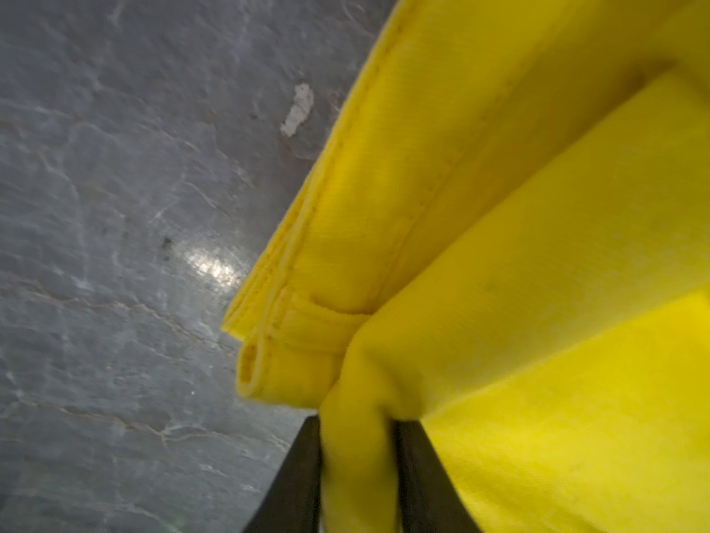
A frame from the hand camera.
Between pixel column 654, row 450 and pixel column 141, row 179, the nearer to the camera turns out to be pixel column 141, row 179.
From the viewpoint of this photo, pixel column 322, row 432 is 7.8cm away.
Comparing pixel column 646, row 430 and pixel column 267, row 35, the smaller distance from the camera belongs to pixel column 267, row 35.
